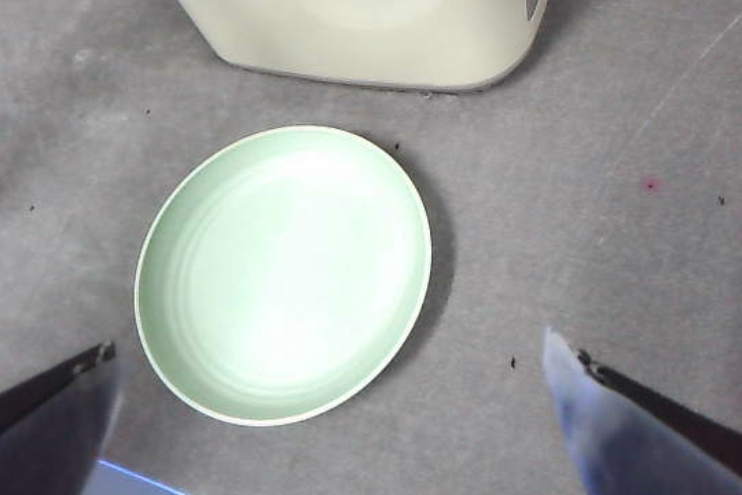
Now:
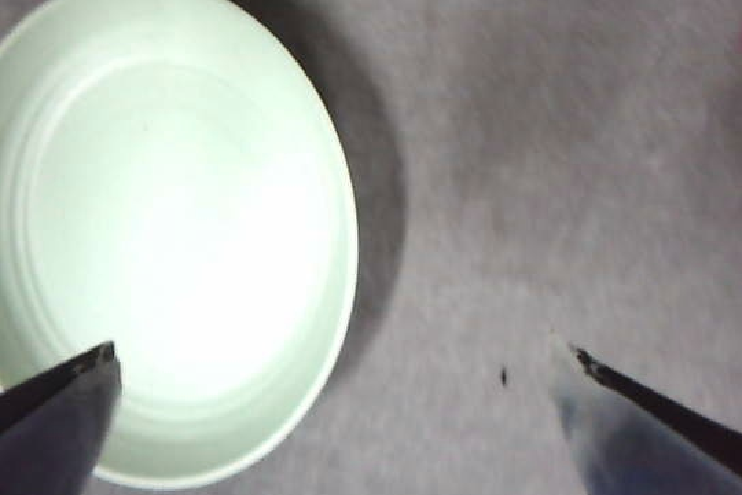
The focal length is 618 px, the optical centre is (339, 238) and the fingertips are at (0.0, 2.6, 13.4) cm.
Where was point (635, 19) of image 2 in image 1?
[588, 173]
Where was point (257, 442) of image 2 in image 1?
[329, 401]
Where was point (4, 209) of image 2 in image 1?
[175, 263]
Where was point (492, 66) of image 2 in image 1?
[509, 190]
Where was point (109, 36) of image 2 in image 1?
[280, 159]
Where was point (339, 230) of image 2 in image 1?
[414, 267]
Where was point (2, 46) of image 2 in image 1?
[205, 161]
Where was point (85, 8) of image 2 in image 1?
[271, 141]
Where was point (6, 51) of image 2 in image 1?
[208, 164]
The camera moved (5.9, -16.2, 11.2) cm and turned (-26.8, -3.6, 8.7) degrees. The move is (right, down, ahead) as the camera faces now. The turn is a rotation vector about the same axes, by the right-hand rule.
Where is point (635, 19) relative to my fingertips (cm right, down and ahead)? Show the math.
Same point in image 1: (588, 173)
Lens distortion: small
Corrected for the turn = (588, 173) rotated by (26.8, 3.6, -8.7) degrees = (651, -221)
Disparity in y = -221 − 19 = -240 px
Pixels from centre = -221 − 238 = -459 px
Depth = (focal length × move down − pixels from centre × move ahead) ÷ disparity = (618 × (-16.2) − (-459) × 11.2) ÷ (-240) = (-10011.6 − (-5140.8)) ÷ (-240) = -4870.8 ÷ (-240) = 20.3 cm
Right of the camera = (x − centre x) × depth ÷ focal length = (635 − 339) × 20.3 ÷ 618 = 9.7 cm
Down from the camera = (y − centre y) × depth ÷ focal length = (19 − 238) × 20.3 ÷ 618 = -7.2 cm
Offset = (right, down, depth) − fingertips = (9.7, -7.2, 20.3) − (0.0, 2.6, 13.4) = (9.7, -9.8, 6.9) cm
Between the fingers? no
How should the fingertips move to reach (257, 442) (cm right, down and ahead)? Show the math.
Same point in image 1: (329, 401)
Lens distortion: small
Corrected for the turn = (329, 401) rotated by (26.8, 3.6, -8.7) degrees = (371, 104)
Disparity in y = 104 − 442 = -338 px
Pixels from centre = 104 − 238 = -134 px
Depth = (focal length × move down − pixels from centre × move ahead) ÷ disparity = (618 × (-16.2) − (-134) × 11.2) ÷ (-338) = (-10011.6 − (-1500.8)) ÷ (-338) = -8510.8 ÷ (-338) = 25.2 cm
Right of the camera = (x − centre x) × depth ÷ focal length = (257 − 339) × 25.2 ÷ 618 = -3.3 cm
Down from the camera = (y − centre y) × depth ÷ focal length = (442 − 238) × 25.2 ÷ 618 = 8.3 cm
Offset = (right, down, depth) − fingertips = (-3.3, 8.3, 25.2) − (0.0, 2.6, 13.4) = (-3.3, 5.7, 11.8) cm
Between the fingers? no
